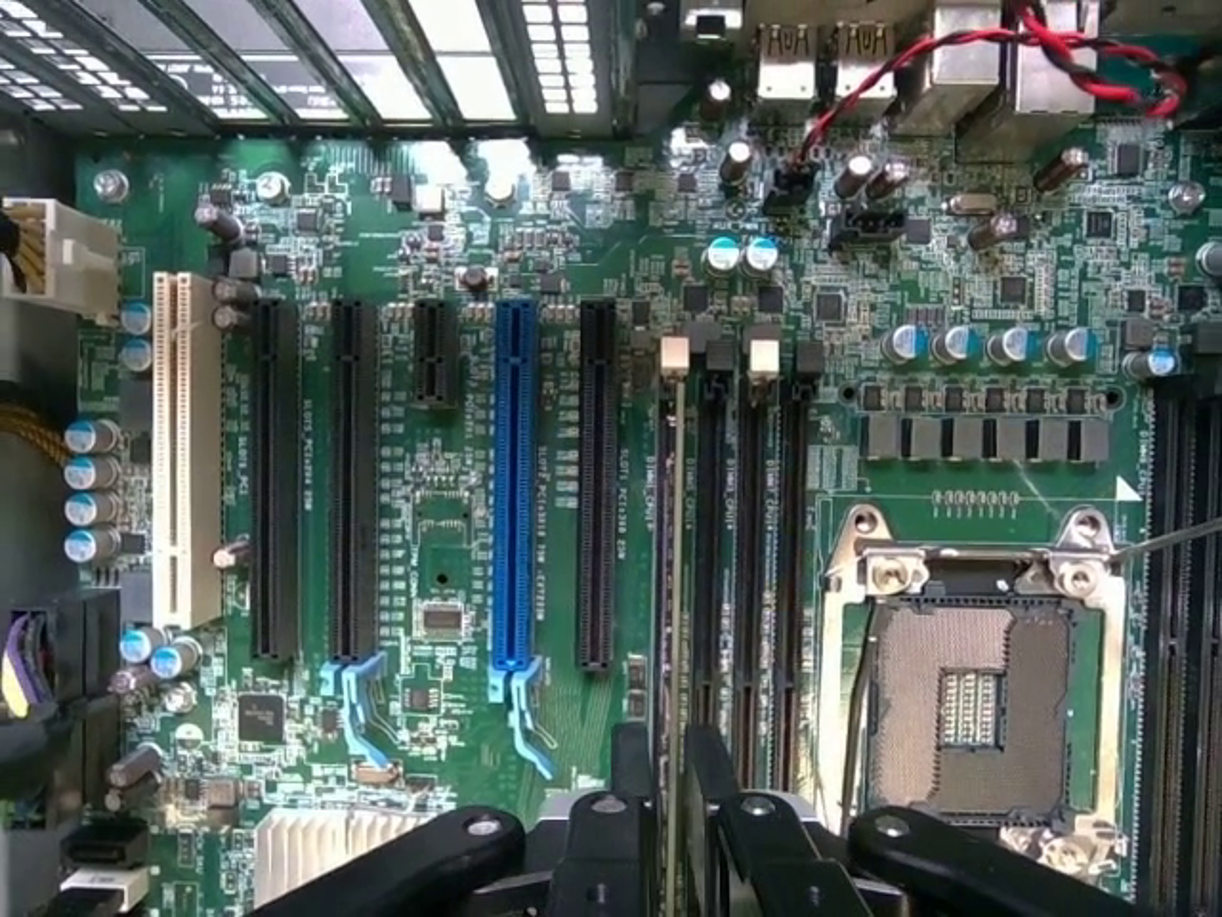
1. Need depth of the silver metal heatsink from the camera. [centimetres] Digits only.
18.7
